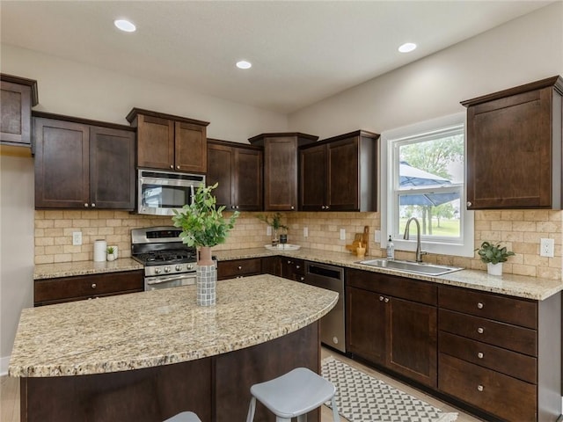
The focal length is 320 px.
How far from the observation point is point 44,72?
10.4 ft

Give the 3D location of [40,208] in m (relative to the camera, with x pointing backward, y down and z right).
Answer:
(-2.86, -0.02, -2.14)

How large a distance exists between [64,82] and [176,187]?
1510 millimetres

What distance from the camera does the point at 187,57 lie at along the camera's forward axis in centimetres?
320

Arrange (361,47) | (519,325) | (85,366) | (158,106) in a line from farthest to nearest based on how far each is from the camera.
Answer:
(158,106) > (361,47) > (519,325) > (85,366)

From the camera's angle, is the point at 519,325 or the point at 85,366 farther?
the point at 519,325

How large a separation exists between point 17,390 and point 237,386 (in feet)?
7.59

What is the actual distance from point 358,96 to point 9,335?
4.38 meters

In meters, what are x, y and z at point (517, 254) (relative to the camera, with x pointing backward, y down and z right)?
(-2.51, 0.34, 1.84)

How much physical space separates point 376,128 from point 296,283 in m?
2.24

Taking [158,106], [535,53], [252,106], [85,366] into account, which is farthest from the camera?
[252,106]

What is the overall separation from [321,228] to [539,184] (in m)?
2.52

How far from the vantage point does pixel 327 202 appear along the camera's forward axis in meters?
3.82

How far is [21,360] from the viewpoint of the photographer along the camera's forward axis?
3.46ft

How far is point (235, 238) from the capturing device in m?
4.49

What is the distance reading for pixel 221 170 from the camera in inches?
158

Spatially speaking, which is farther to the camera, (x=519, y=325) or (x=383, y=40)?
(x=383, y=40)

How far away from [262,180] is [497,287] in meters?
2.91

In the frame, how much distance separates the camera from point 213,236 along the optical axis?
1.63m

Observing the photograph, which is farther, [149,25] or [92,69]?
[92,69]

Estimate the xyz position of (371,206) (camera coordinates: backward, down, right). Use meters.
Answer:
(-3.60, -0.05, 1.01)

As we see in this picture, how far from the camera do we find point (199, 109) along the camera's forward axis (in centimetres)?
419

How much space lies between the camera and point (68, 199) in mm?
2979
